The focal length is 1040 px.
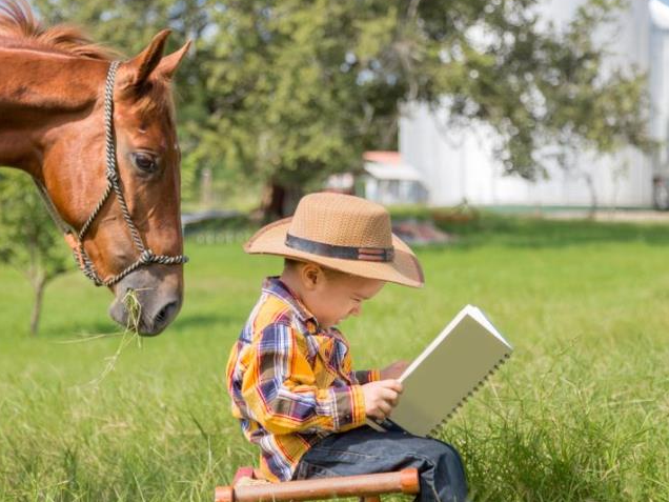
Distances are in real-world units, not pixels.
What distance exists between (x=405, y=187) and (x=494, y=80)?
34.1 meters

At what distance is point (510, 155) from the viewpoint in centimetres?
2612

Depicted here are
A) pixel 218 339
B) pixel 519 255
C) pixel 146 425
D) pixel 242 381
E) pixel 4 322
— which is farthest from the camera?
pixel 519 255

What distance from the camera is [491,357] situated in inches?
112

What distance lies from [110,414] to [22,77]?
7.26ft

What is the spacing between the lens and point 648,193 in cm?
5403

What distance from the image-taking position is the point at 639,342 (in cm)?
650

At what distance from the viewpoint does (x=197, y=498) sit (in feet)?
11.8

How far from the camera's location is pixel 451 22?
27032 millimetres

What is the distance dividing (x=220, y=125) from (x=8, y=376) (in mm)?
20270

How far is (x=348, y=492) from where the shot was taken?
2.66m

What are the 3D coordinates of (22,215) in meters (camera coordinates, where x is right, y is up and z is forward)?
(-3.97, 0.45, 13.18)

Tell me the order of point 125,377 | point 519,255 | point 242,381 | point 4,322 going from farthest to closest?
point 519,255 → point 4,322 → point 125,377 → point 242,381

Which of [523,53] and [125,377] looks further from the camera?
[523,53]

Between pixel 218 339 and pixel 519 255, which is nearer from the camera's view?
pixel 218 339

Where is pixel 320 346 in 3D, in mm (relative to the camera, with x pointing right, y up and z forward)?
(-40, -269, 2930)

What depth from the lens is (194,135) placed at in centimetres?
2769

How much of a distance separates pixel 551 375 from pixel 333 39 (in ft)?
66.2

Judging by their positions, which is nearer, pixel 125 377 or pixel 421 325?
pixel 125 377

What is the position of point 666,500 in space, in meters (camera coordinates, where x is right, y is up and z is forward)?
(1.04, -0.78, 3.30)

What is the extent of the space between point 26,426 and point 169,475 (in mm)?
1117

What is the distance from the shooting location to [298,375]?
9.19 feet

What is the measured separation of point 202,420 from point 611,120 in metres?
24.6
